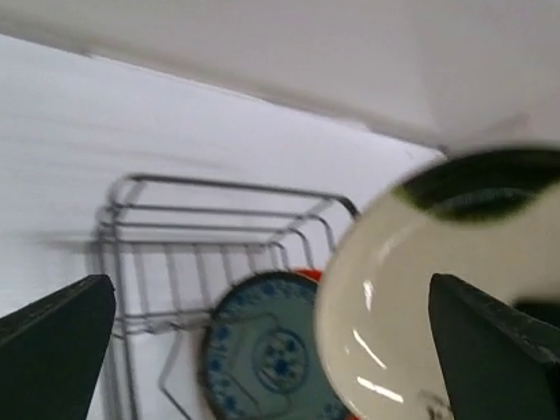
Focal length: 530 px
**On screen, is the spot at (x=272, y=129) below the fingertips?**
No.

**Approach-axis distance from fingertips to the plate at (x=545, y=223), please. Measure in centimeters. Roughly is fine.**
5 centimeters more.

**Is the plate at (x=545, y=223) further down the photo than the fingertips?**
No.

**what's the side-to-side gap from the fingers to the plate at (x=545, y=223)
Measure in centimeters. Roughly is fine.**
It comes to 11 centimeters right.

